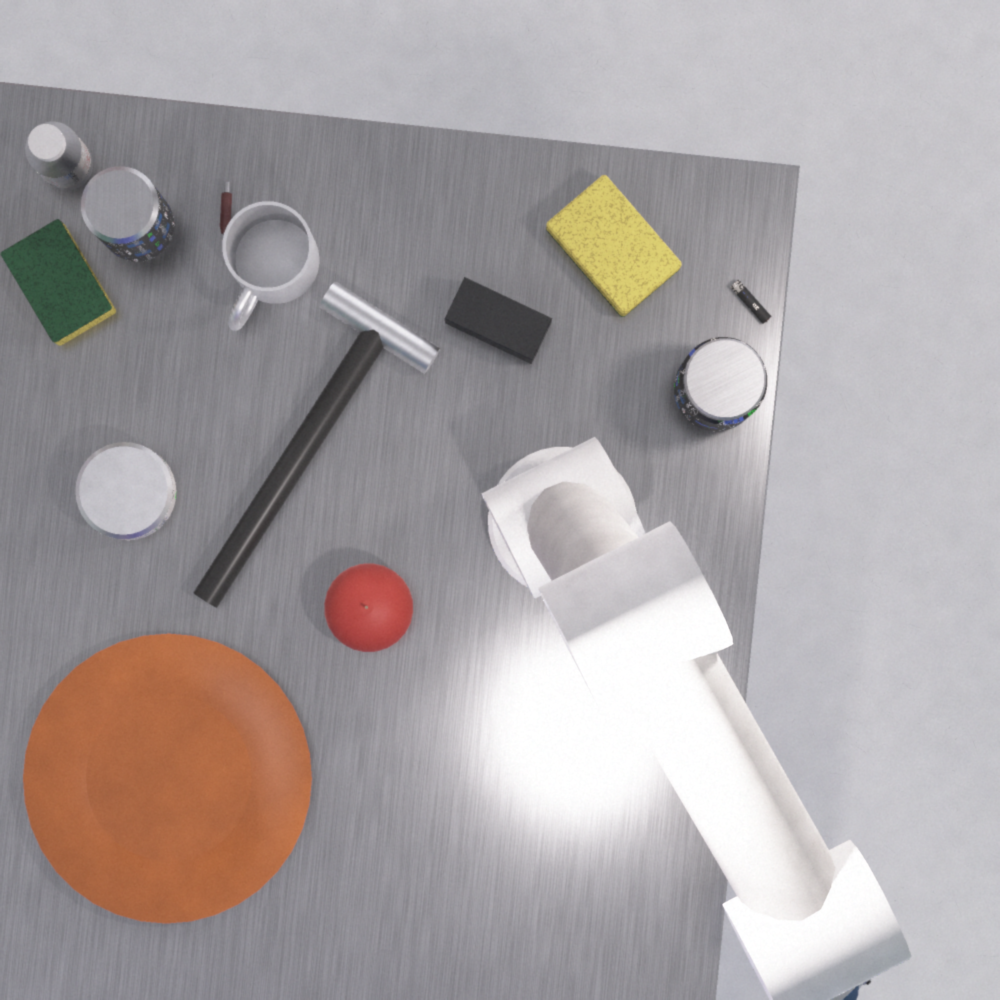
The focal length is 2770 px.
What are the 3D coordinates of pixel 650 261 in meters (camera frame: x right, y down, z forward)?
(0.132, -0.209, 2.433)

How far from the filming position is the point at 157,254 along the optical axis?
2.45 metres

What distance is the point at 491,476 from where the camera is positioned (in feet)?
8.05

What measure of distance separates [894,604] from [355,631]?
40.79 inches

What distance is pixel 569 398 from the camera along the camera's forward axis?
2.46 metres

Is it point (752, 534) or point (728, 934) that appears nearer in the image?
point (752, 534)

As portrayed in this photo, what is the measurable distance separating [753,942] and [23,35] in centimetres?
168.3

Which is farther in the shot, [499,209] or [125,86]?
[125,86]

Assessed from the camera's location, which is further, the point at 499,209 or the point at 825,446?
the point at 825,446

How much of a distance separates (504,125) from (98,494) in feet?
3.33

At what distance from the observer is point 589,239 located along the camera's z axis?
7.984 ft

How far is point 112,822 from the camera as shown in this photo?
2.43 metres

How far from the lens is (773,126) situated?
10.706ft

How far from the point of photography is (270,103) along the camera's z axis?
10.707ft

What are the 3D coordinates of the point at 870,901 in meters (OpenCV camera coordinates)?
(0.272, 0.295, 2.035)

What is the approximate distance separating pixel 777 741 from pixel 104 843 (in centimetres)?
104.2

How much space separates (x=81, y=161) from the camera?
2.40 m
